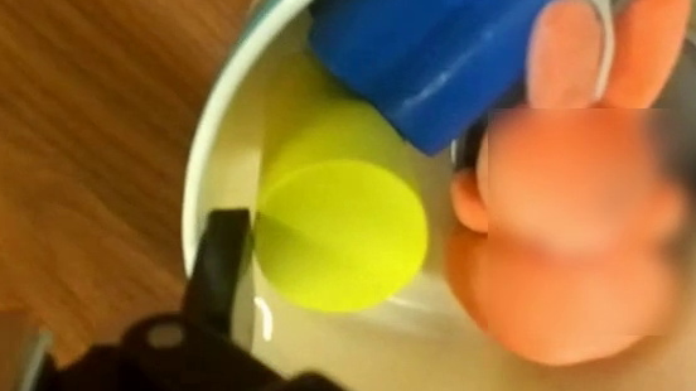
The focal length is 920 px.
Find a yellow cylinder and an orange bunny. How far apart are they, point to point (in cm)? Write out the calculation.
Yellow cylinder: at (342, 232), depth ≈ 15.9 cm
Orange bunny: at (561, 291), depth ≈ 18.6 cm
Difference in the image plane ≈ 4.7 cm
Depth difference = 18.6 − 15.9 = 2.7 cm
Straight-line distance = √(difference in the image plane² + depth difference²) = √(4.7² + 2.7²) = 5.4 cm
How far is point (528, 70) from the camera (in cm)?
17.0
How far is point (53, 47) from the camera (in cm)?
21.0
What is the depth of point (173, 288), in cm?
23.6
